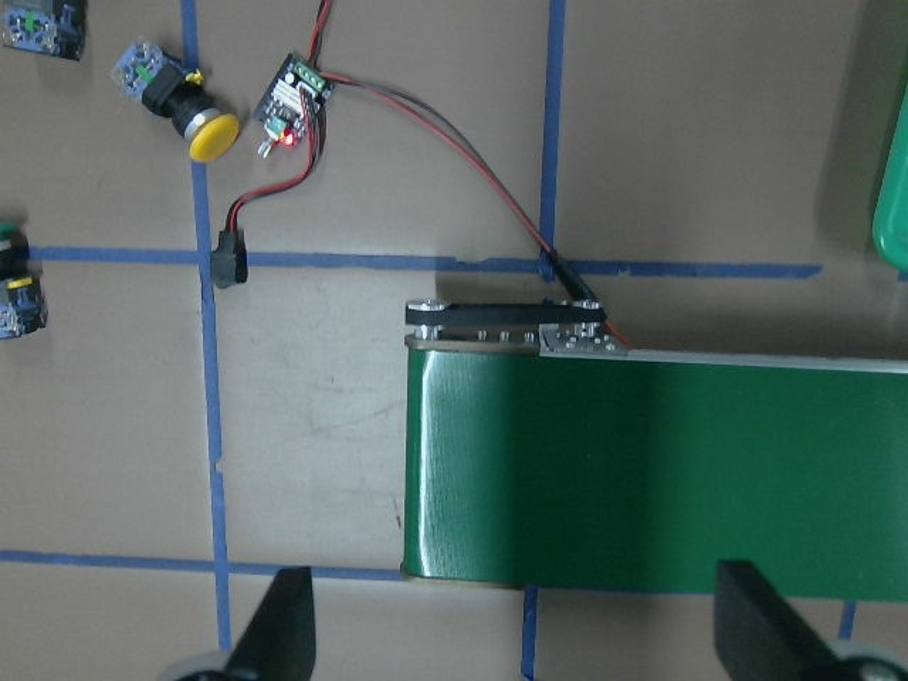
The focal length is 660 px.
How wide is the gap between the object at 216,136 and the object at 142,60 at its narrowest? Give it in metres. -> 0.037 metres
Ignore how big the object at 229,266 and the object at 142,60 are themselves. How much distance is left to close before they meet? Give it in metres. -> 0.092 metres
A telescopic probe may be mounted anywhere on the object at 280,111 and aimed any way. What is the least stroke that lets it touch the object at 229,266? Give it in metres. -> 0.052 metres
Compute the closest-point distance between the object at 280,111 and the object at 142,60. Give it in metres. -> 0.046 metres
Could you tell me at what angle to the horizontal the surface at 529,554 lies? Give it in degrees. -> 1 degree
